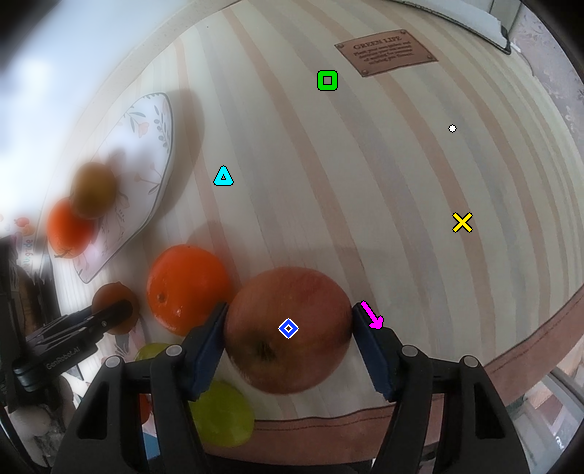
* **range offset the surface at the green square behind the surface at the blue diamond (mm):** 49
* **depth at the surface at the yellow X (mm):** 108
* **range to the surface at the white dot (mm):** 106
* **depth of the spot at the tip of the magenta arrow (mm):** 86
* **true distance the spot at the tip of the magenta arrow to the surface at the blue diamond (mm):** 39
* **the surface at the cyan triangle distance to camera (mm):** 158
